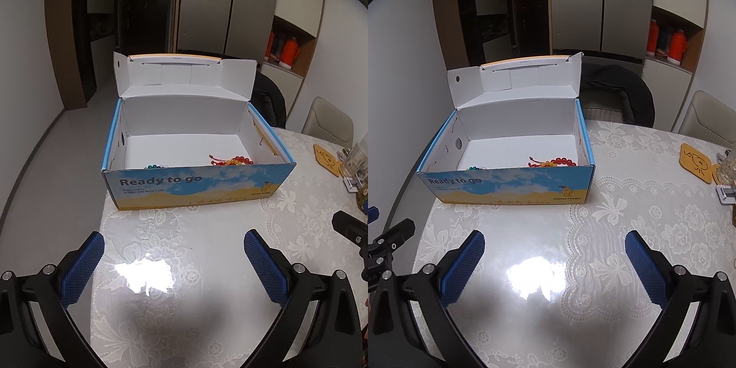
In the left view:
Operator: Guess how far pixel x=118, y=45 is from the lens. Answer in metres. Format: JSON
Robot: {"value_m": 2.655}
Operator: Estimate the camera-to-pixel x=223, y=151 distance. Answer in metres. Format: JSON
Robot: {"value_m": 0.447}
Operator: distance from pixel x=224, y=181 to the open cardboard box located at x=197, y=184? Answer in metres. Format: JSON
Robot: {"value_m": 0.045}
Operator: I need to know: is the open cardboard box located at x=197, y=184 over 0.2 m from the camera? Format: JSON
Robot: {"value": true}
